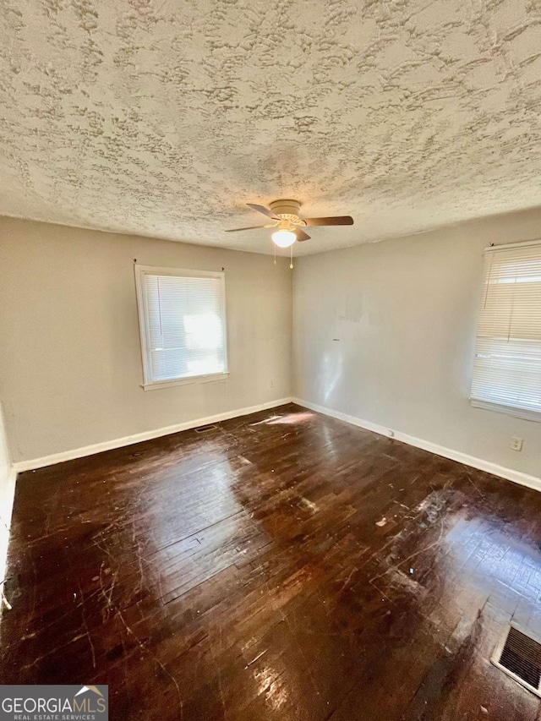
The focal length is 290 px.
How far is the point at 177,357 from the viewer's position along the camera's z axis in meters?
3.72

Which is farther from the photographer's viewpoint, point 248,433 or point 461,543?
point 248,433

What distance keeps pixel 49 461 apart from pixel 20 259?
6.58 feet

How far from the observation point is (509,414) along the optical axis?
2.72 meters

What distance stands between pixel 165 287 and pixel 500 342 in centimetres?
359

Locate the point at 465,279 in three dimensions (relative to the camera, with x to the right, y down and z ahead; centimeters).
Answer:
(195, -81, 290)

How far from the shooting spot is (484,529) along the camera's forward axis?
84.7 inches

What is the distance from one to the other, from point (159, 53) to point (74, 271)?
2.57 meters

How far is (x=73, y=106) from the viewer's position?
1.19 metres

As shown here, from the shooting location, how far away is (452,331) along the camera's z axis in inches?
119

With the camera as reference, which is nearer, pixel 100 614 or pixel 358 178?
pixel 100 614

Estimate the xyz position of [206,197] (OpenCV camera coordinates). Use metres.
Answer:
(-0.47, -1.21, 2.16)

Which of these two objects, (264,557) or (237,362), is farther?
(237,362)

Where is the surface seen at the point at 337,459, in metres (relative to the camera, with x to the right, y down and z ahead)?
(0.73, 1.07, 3.14)

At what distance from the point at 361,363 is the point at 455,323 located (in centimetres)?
123

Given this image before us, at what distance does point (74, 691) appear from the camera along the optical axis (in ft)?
3.98

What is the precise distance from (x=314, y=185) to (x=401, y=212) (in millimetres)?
1044

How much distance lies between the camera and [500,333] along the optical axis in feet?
8.87

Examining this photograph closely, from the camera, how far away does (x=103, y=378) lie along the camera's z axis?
323 centimetres

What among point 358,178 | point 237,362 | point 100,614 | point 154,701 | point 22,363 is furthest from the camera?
point 237,362

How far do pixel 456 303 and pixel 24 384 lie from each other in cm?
436

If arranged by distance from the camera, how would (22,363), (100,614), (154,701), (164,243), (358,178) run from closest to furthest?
(154,701) < (100,614) < (358,178) < (22,363) < (164,243)

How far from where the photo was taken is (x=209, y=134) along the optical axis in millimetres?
1395
